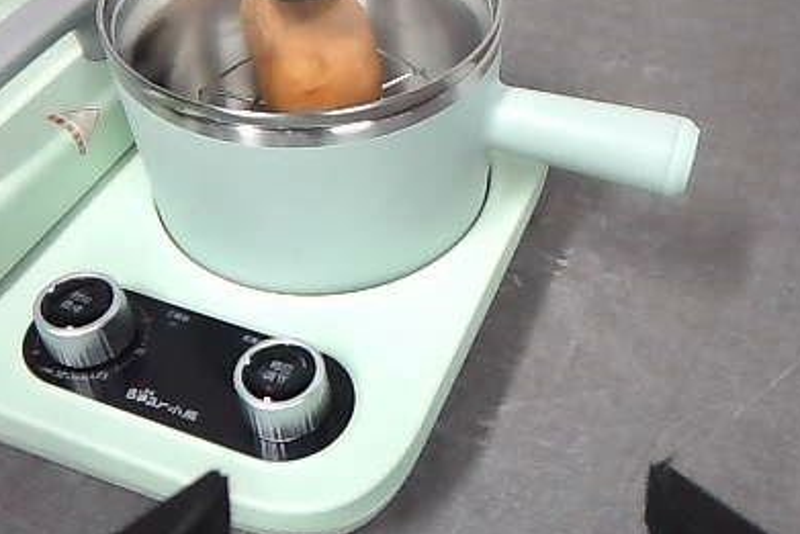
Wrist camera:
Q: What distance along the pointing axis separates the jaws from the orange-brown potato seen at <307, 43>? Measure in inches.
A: 10.4 inches
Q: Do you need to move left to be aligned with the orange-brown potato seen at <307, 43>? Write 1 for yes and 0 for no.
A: 1
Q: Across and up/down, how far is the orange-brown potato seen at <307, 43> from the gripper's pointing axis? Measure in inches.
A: 2.0 inches left, then 1.1 inches up
